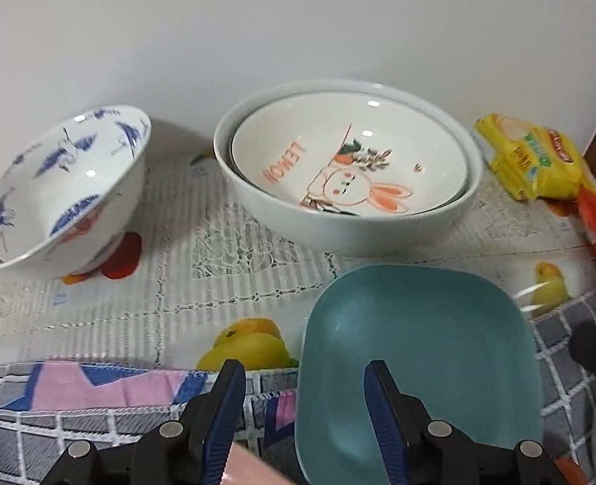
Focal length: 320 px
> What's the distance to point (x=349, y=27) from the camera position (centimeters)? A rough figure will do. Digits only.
26
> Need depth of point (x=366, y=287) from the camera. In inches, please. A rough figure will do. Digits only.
7
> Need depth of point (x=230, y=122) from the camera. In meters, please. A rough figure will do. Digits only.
0.24
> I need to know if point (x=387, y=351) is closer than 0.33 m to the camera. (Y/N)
Y.
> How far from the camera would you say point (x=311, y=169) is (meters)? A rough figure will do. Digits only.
0.28
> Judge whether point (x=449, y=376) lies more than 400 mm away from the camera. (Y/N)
N.
